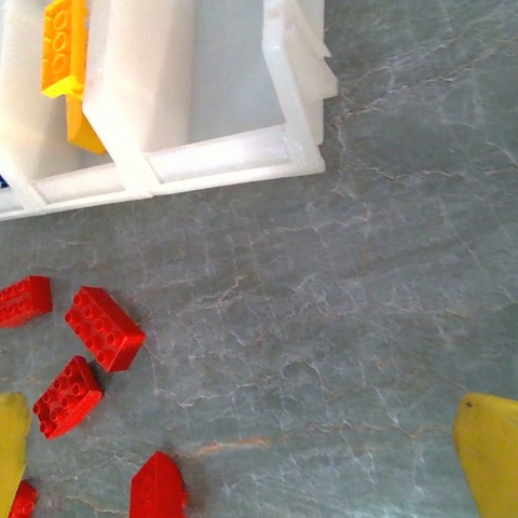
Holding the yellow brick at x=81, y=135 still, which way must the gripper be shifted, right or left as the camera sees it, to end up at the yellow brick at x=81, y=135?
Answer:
left
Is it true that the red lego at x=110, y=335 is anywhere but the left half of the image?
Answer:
no
